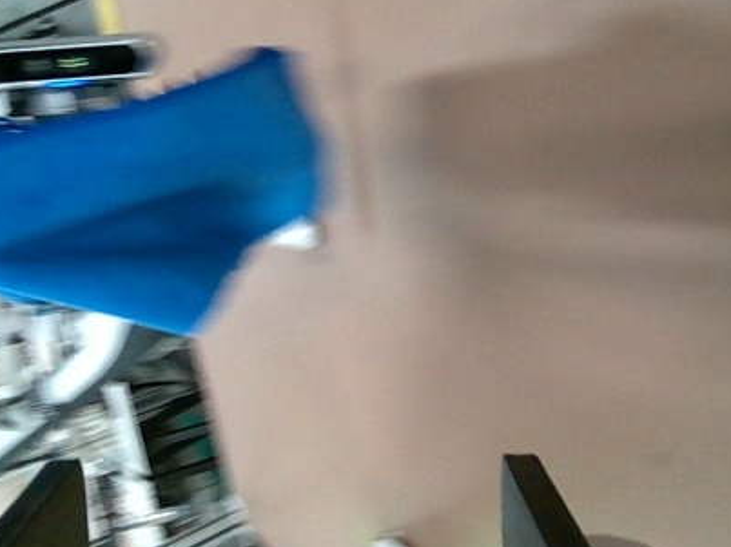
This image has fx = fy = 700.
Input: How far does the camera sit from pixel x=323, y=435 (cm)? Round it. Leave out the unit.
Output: 102
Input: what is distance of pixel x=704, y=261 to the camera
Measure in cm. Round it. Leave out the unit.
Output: 45
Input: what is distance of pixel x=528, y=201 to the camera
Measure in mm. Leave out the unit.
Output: 565
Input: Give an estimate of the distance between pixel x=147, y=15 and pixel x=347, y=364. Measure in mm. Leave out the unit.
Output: 717
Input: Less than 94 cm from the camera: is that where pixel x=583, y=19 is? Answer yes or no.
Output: Yes
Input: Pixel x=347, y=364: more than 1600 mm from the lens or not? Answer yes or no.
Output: No
